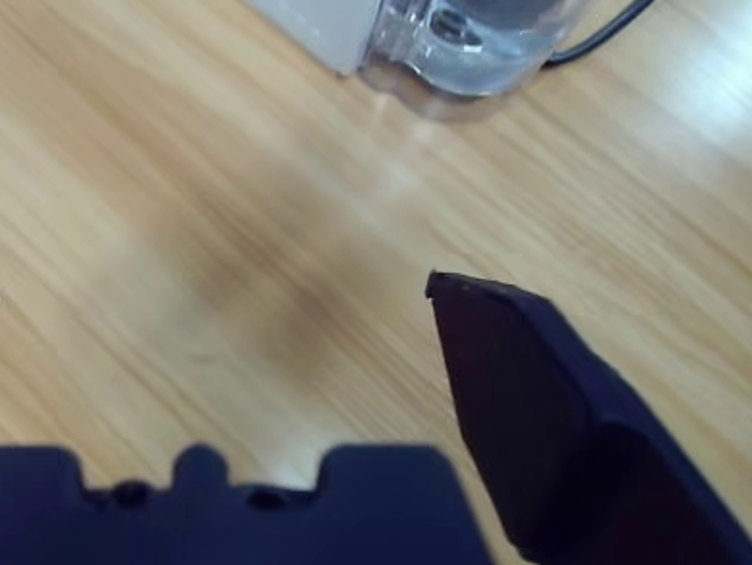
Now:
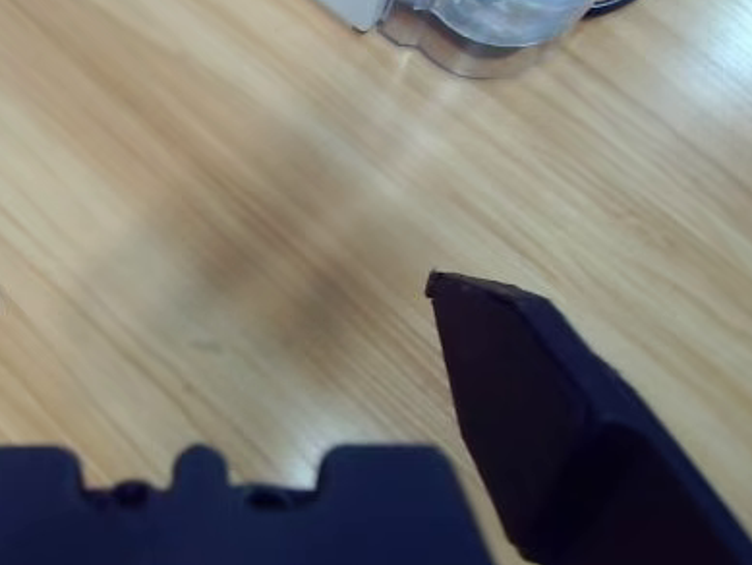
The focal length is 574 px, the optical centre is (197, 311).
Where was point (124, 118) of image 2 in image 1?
[128, 148]
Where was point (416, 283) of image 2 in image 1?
[391, 303]
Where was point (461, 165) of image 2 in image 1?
[432, 198]
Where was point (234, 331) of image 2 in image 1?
[226, 344]
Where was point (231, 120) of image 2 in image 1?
[225, 153]
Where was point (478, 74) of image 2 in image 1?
[448, 117]
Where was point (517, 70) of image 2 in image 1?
[482, 115]
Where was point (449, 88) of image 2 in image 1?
[422, 128]
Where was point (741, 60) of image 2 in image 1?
[685, 108]
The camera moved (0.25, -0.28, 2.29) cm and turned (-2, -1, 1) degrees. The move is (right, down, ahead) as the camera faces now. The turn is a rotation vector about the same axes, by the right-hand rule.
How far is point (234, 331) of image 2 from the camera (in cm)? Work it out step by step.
Same point in image 1: (226, 344)
Lens distortion: small
With the camera's turn undone = (226, 344) rotated by (2, 1, -1) degrees = (236, 323)
Parallax in y = 323 - 331 = -8 px, too small to triangulate
Estimated depth ~ 24.9 cm
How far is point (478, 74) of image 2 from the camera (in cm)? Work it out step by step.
Same point in image 1: (448, 117)
Lens distortion: small
With the camera's turn undone = (448, 117) rotated by (2, 1, -1) degrees = (460, 88)
Parallax in x = 460 - 478 = -18 px
Pixels from centre = 460 - 197 = 263 px
Depth = (focal length * move right - pixels from centre * move ahead) / parallax = (574 * 0.25 - 263 * 2.29) / (-18) = (143.5 - 602.27) / (-18) = -458.77 / (-18) = 25.5 cm
